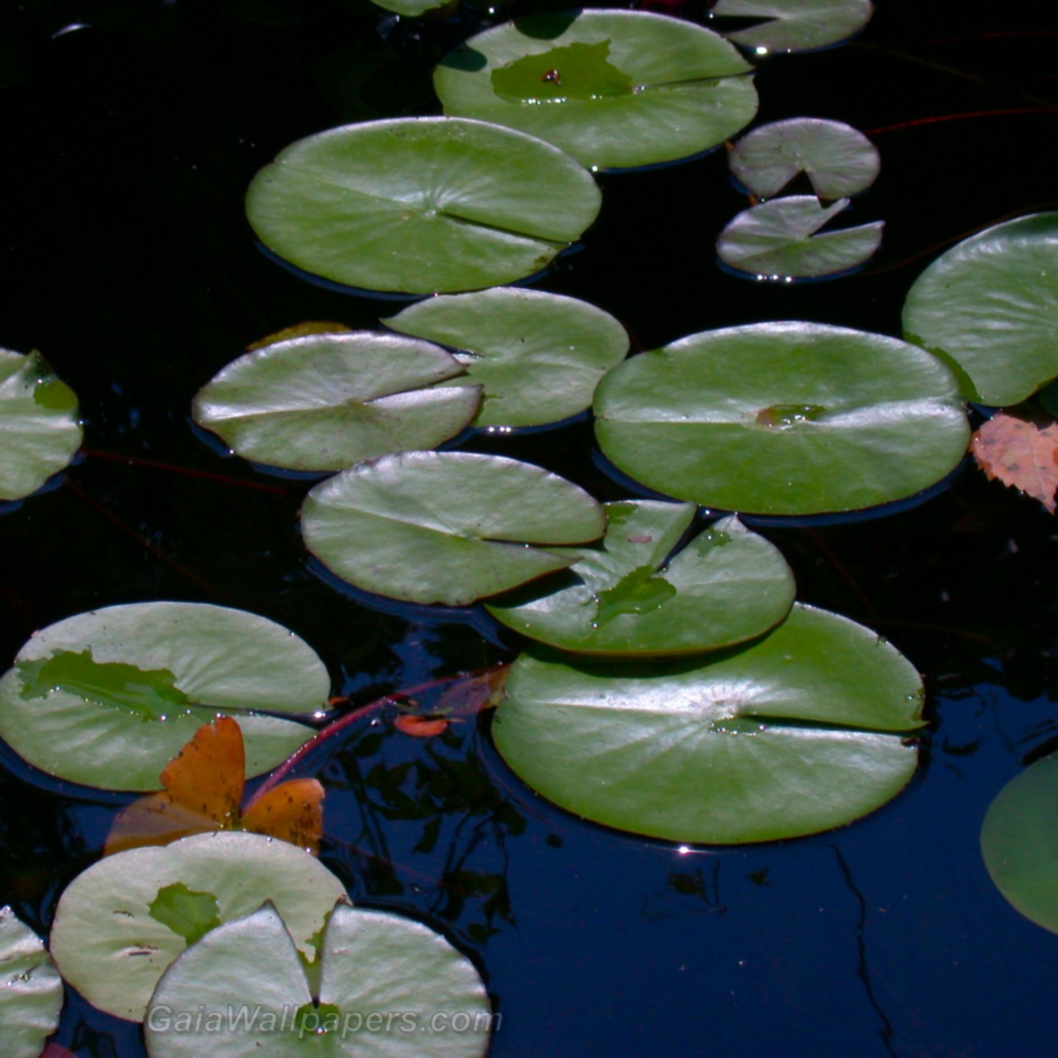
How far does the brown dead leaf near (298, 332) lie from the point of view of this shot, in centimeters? About 93.9 cm from the camera.
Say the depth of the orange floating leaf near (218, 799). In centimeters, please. Approximately 72.4 cm.
